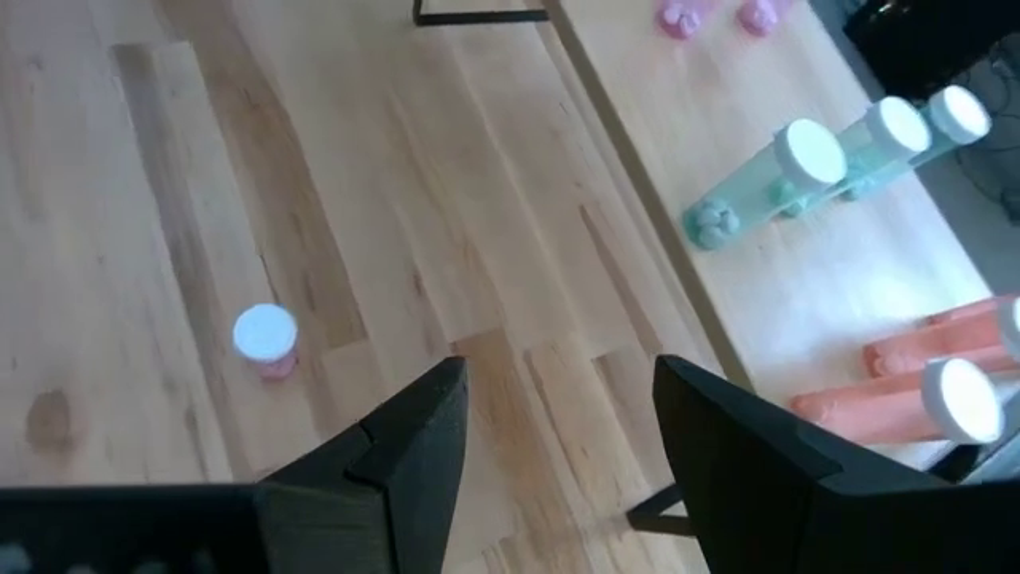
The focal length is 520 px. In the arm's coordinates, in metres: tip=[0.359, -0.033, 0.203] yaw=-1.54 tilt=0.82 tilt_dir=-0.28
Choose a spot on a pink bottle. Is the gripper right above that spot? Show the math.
Pink bottle: pixel (933, 404)
Spot straight below the gripper: (425, 460)
Gap right in the image ≈ 0.127 m
Gap up in the image ≈ 0.003 m
Image right, in the arm's axes = (cos(yaw), sin(yaw)) = (cos(-1.54), sin(-1.54)) = (0.031, -1.000)
Image up, in the arm's axes = (-sin(yaw), cos(yaw)) = (1.000, 0.031)
Move = gap right × image right + gap up × image up = 0.127 × (0.031, -1.000) + 0.003 × (1.000, 0.031) = (0.007, -0.127) m
Target = tip + move = (0.359, -0.033) + (0.007, -0.127) = (0.366, -0.160) m
Length of the move = √(0.007² + (-0.127)²) = 0.127 m
Lined up (within 0.02 m)? 0.127 ≥ 0.02, so no
